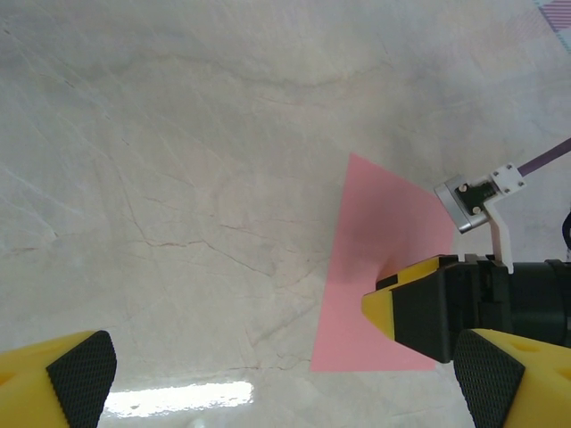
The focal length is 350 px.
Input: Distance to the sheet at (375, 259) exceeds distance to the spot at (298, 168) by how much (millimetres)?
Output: 55 mm
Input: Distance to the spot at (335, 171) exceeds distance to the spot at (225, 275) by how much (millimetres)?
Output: 60 mm
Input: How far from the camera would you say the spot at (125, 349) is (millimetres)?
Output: 201 mm
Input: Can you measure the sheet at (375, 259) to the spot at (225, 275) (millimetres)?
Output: 157 mm
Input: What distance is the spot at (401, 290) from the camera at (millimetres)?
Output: 240 mm
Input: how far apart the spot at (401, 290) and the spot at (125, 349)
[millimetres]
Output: 179 mm
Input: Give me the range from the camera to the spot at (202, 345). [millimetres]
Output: 229 mm
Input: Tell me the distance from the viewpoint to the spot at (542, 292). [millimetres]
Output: 228 mm
